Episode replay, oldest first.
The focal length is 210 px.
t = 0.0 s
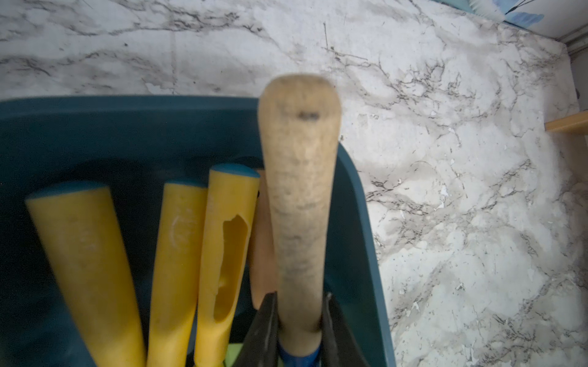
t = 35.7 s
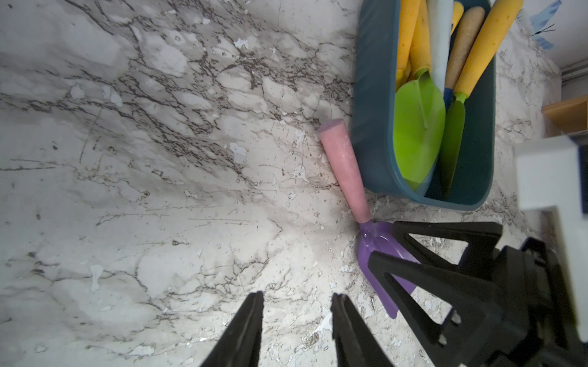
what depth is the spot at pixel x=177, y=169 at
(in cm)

The distance from the camera to the spot at pixel x=177, y=169 comes out to 15.6 cm.

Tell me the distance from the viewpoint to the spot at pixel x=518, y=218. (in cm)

The distance from the camera to the spot at pixel x=518, y=218 comes out to 39.8 cm.

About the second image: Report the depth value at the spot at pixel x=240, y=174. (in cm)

The distance from the camera to the spot at pixel x=240, y=174 is 17.5 cm.

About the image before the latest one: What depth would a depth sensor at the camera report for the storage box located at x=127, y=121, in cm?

The estimated depth of the storage box located at x=127, y=121 from the camera is 7.9 cm.

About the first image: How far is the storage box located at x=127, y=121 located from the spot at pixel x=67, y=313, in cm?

The real-world distance between the storage box located at x=127, y=121 and the spot at pixel x=67, y=313 is approximately 10.1 cm.

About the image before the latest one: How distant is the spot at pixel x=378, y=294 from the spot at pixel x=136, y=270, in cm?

The Euclidean distance from the spot at pixel x=136, y=270 to the spot at pixel x=378, y=294 measures 13.5 cm.

